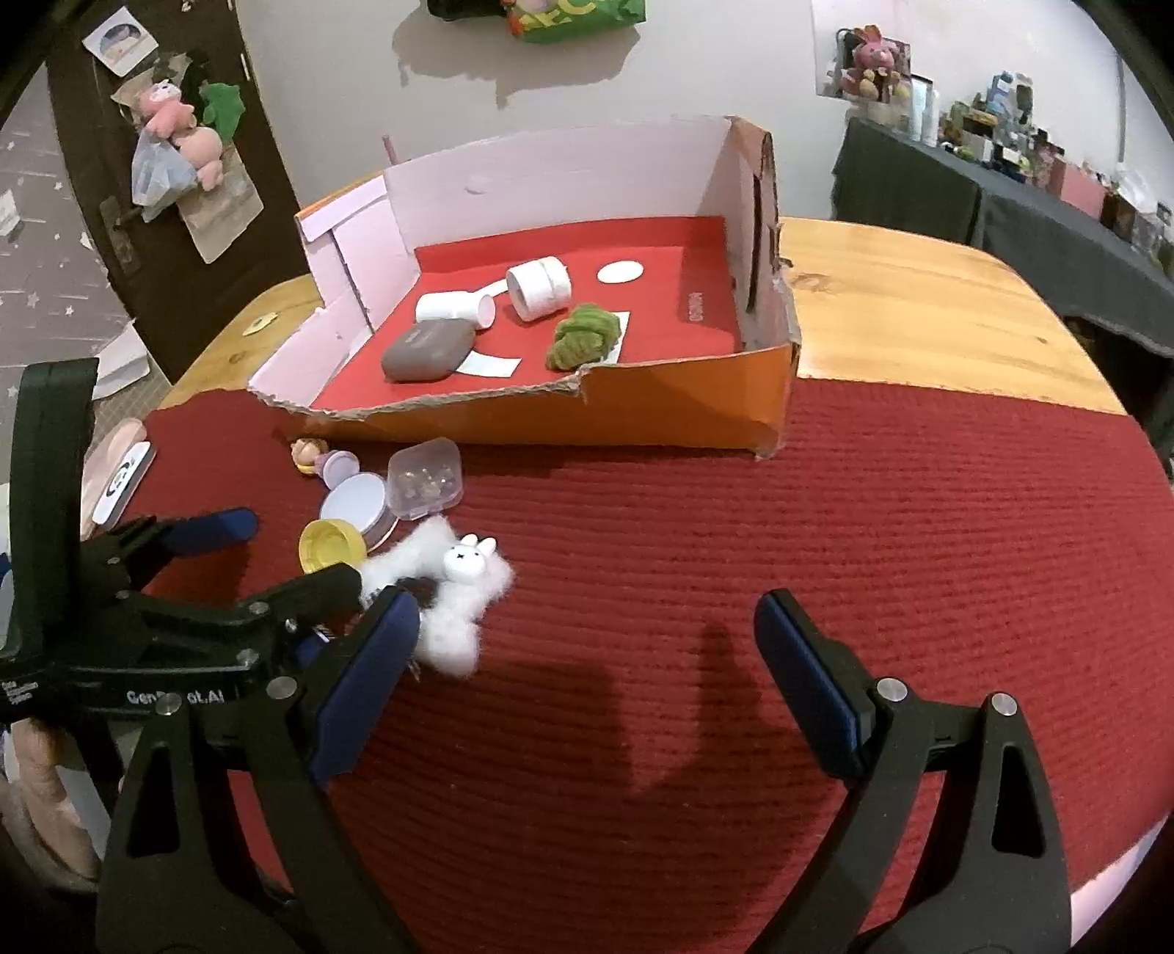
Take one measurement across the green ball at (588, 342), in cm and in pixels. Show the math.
True span: about 3.0 cm
Edge pixels: (554, 330), (610, 350)
Apparent span = sqrt((610 - 554)^2 + (350 - 330)^2) = 59 px
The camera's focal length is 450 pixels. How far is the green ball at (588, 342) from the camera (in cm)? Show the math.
Distance from the camera = focal length * true span / apparent span = 450 * 3.0 / 59 = 22.9 cm
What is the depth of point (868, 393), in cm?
19.3
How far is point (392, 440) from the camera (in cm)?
21.3
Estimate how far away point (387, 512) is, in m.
0.18
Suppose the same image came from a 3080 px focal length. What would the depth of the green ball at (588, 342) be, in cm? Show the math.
Distance from the camera = focal length * true span / apparent span = 3080 * 3.0 / 59 = 156.6 cm
